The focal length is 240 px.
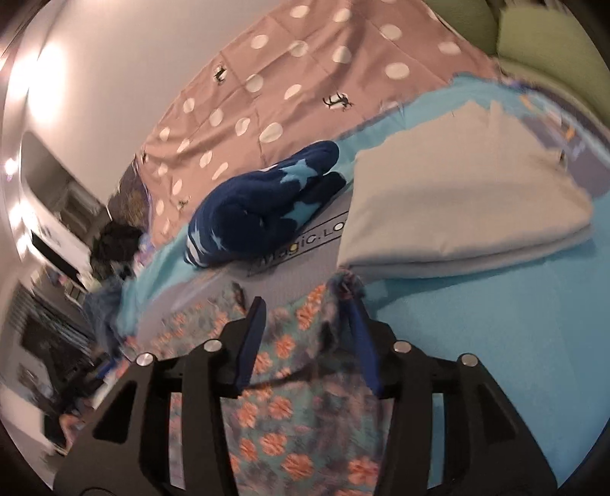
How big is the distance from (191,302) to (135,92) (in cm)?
124.0

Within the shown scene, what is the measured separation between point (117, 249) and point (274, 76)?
1123 millimetres

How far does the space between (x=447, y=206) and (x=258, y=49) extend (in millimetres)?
890

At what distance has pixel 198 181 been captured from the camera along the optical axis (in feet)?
2.478

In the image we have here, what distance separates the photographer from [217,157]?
0.742 metres

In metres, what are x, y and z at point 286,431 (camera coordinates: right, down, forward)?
(-0.010, 0.109, 0.103)

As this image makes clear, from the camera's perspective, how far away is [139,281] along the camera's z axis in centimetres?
74.6

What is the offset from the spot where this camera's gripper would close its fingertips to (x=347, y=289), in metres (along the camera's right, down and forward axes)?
(0.021, -0.012, -0.006)

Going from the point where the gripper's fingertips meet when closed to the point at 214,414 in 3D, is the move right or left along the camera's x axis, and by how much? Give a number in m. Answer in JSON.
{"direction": "left", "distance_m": 0.025}

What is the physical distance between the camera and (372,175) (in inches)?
8.79

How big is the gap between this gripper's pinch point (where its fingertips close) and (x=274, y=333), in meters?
0.041

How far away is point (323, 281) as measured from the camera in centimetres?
19.5

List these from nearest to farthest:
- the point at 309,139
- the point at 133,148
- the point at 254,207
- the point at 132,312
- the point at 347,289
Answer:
the point at 347,289 → the point at 254,207 → the point at 309,139 → the point at 132,312 → the point at 133,148

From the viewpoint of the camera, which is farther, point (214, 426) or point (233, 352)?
point (233, 352)

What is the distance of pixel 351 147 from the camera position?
448mm

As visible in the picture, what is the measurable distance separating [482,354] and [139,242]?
1.307 metres

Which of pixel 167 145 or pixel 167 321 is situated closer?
pixel 167 321

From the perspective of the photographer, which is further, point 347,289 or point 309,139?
point 309,139

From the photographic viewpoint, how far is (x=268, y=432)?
0.109 meters

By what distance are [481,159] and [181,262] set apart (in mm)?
637

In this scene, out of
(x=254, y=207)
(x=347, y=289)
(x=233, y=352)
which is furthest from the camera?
(x=254, y=207)

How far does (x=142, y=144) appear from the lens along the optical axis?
99.4 cm

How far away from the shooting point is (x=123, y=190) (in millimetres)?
1066

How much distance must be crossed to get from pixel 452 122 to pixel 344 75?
452mm

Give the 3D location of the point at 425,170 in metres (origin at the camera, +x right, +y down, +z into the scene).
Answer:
(0.105, -0.063, 0.180)

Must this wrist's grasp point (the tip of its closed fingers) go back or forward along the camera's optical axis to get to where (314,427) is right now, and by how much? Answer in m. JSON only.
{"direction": "back", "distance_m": 0.031}

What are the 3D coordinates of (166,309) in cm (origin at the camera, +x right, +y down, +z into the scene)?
(-25.4, 12.1, 36.4)
